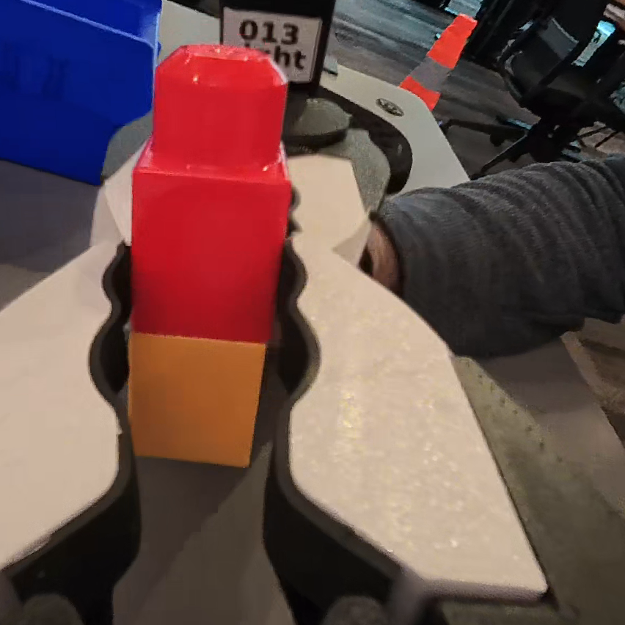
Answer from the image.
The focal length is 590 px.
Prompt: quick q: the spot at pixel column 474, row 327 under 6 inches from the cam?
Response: no

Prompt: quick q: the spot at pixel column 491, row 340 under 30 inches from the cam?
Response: yes

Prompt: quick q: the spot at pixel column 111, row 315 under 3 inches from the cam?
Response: no

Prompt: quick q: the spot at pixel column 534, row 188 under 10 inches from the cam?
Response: no

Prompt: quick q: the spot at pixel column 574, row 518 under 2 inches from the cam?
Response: no

